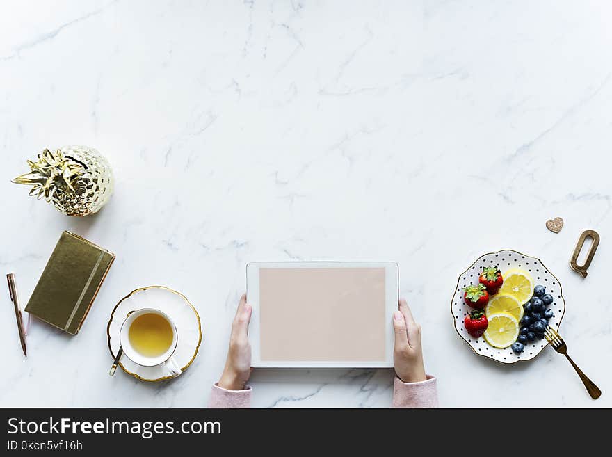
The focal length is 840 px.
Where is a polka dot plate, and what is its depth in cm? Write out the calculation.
Pixel: (503, 266)
Opposite edges: (476, 353), (533, 257)
Size in the image = √((533 - 476)² + (353 - 257)²) = 112 px
True size ≈ 17.5 cm
Depth = focal length × true size / size in the image = 840 × 17.5 / 112 = 131.2 cm
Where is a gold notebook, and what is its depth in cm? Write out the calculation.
Pixel: (69, 282)
Opposite edges: (50, 323), (90, 241)
Size in the image = √((90 - 50)² + (323 - 241)²) = 91 px
True size ≈ 14.5 cm
Depth = focal length × true size / size in the image = 840 × 14.5 / 91 = 133.8 cm
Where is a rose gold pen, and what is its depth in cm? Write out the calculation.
Pixel: (17, 310)
Opposite edges: (9, 273), (26, 356)
Size in the image = √((26 - 9)² + (356 - 273)²) = 85 px
True size ≈ 13.7 cm
Depth = focal length × true size / size in the image = 840 × 13.7 / 85 = 135.4 cm
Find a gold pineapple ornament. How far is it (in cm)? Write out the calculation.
Pixel: (70, 179)
Opposite edges: (14, 178), (112, 186)
Size in the image = √((112 - 14)² + (186 - 178)²) = 98 px
True size ≈ 14.8 cm
Depth = focal length × true size / size in the image = 840 × 14.8 / 98 = 126.9 cm
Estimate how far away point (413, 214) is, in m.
1.344
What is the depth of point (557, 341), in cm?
131.3
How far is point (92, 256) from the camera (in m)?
1.336
